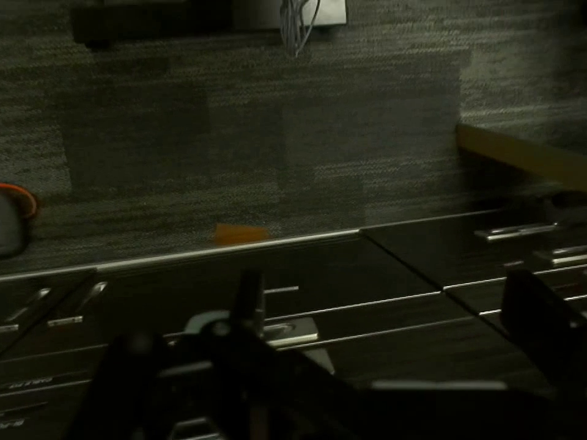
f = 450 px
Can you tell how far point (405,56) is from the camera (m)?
1.125 m
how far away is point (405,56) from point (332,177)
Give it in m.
0.351 m
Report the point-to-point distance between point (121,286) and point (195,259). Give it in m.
0.166 m
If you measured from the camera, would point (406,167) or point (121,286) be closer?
point (121,286)
